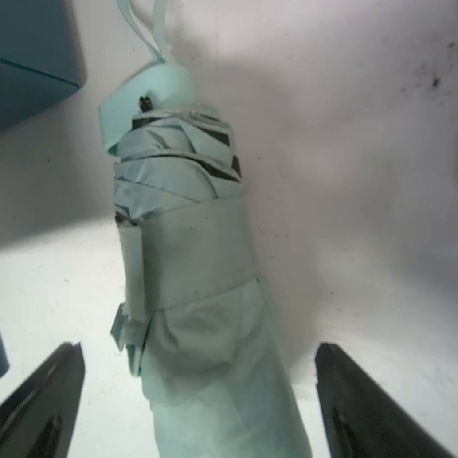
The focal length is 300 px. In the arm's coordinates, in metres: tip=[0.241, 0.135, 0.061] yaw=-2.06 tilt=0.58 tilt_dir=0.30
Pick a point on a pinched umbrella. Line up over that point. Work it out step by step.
Pinched umbrella: at (194, 326)
Spot straight below the gripper: (193, 361)
Gap right in the picture ≈ -0.001 m
Gap up in the picture ≈ 0.010 m
Picture right, in the arm's axes = (cos(yaw), sin(yaw)) = (cos(-2.06), sin(-2.06)) = (-0.470, -0.883)
Picture up, in the arm's axes = (-sin(yaw), cos(yaw)) = (0.883, -0.470)
Move = gap right × picture right + gap up × picture up = -0.001 × (-0.470, -0.883) + 0.010 × (0.883, -0.470) = (0.009, -0.004) m
Goal = tip + move = (0.241, 0.135) + (0.009, -0.004) = (0.250, 0.131) m
Distance to move = √(0.009² + (-0.004)²) = 0.010 m
Lined up to begin with (within 0.02 m)? 0.010 < 0.02, so yes
